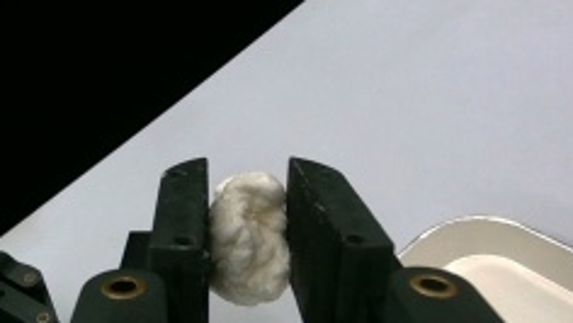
Distance from camera: which is greater, point (71, 304) or point (93, 185)? Tell me briefly.
Point (93, 185) is farther.
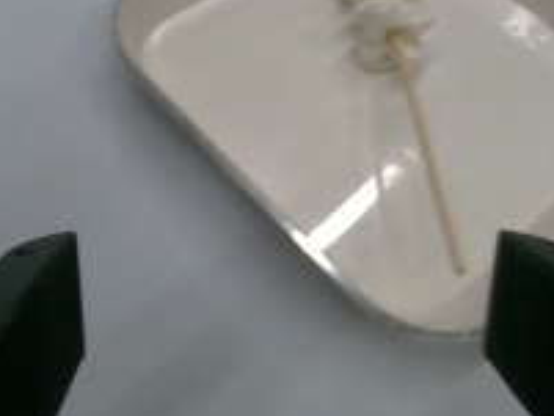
Distance from camera: which is greater, point (48, 221) or point (15, 39)? Tell me briefly.
Point (15, 39) is farther.
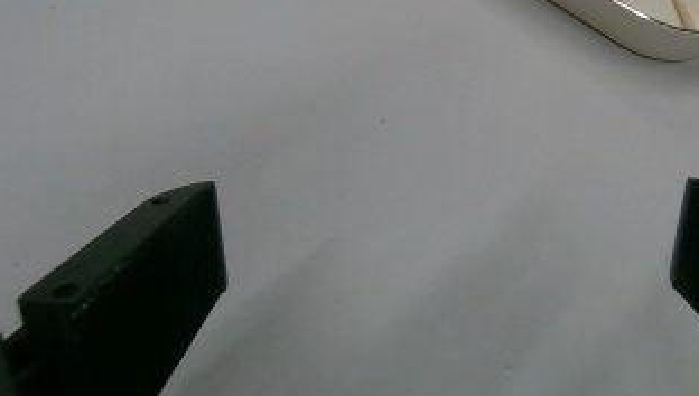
Distance from camera: which is greater, point (296, 347) or point (662, 5)? Tell me briefly.
Point (662, 5) is farther.
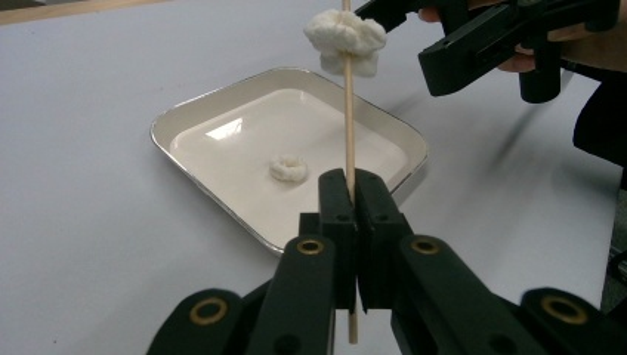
Distance from camera: which is greater, point (337, 215) or point (64, 337)? Tell me briefly.
Point (64, 337) is farther.
